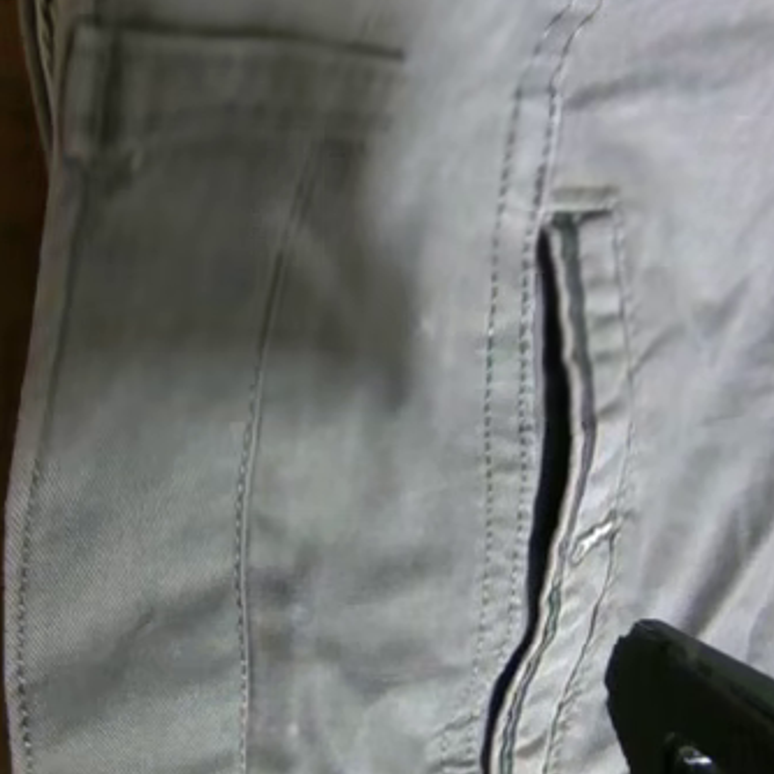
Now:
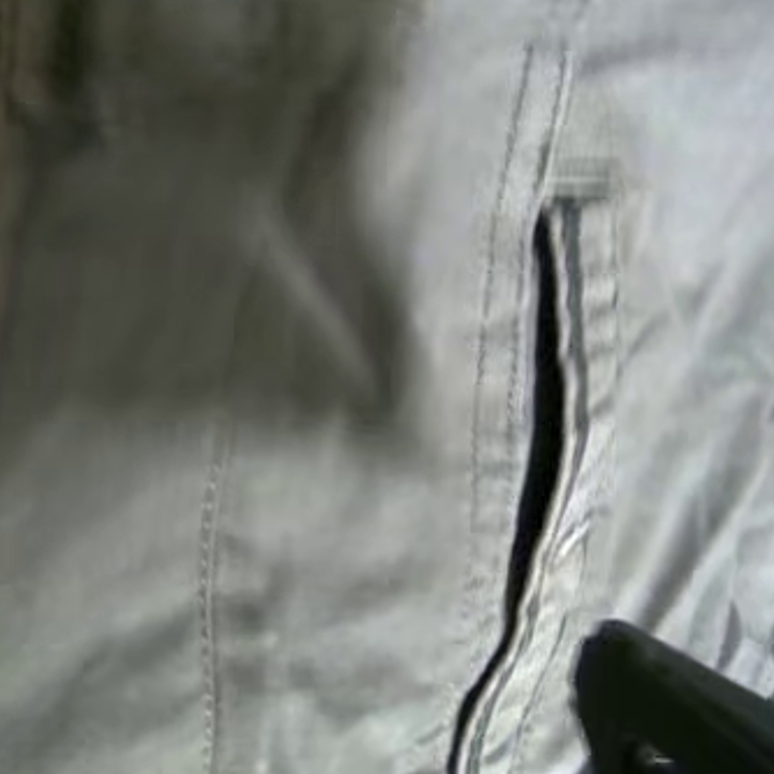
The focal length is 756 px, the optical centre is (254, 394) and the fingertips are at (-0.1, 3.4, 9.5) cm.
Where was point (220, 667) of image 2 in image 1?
[253, 635]
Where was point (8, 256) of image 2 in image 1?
[65, 267]
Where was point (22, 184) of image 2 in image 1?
[75, 210]
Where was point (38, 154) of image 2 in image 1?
[87, 188]
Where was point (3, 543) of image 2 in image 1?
[66, 503]
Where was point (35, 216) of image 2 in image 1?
[86, 238]
